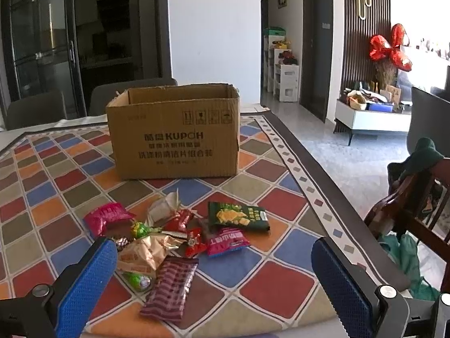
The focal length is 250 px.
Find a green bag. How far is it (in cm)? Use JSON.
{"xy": [236, 216], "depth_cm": 33.3}
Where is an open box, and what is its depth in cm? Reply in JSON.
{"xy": [174, 138], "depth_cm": 41.9}
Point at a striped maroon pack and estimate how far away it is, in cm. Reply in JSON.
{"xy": [172, 287], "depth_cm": 24.8}
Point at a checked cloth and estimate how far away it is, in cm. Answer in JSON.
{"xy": [49, 202], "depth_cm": 40.0}
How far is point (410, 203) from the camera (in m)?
0.464
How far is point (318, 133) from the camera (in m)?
2.607
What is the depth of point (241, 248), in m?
0.312
